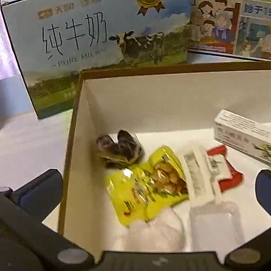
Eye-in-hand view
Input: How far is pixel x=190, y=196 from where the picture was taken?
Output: I'd estimate 13.3 in.
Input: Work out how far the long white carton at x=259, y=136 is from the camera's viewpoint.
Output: Looks like 13.8 in.
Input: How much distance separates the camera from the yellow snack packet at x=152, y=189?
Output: It's about 13.9 in away.
